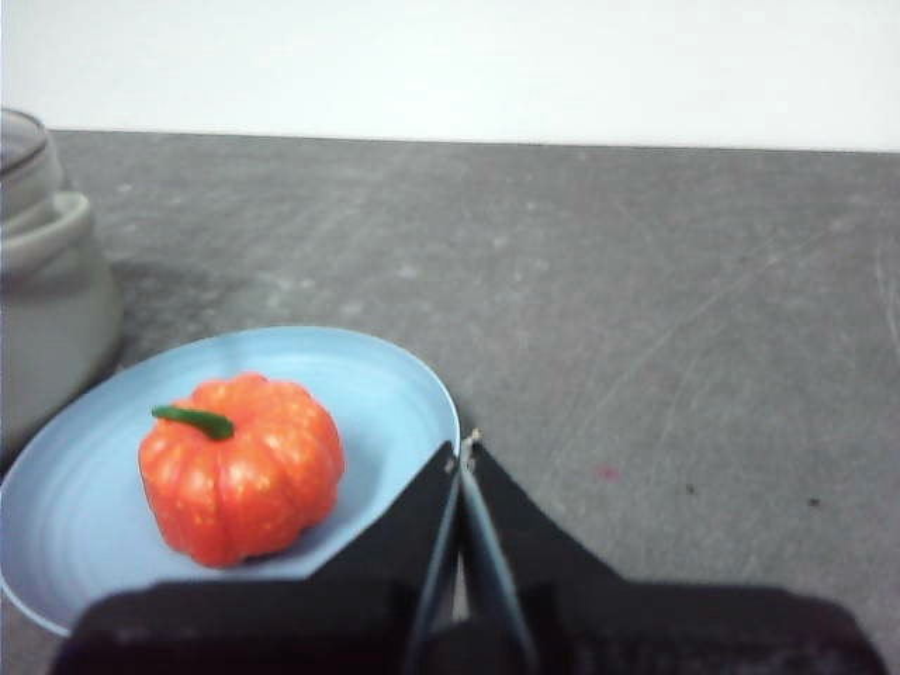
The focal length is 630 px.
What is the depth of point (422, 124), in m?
0.757
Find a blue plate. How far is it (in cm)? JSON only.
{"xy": [409, 388], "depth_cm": 34.0}
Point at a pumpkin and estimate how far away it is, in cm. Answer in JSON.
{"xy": [241, 466], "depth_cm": 24.0}
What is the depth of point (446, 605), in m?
0.104
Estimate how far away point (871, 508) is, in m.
0.278
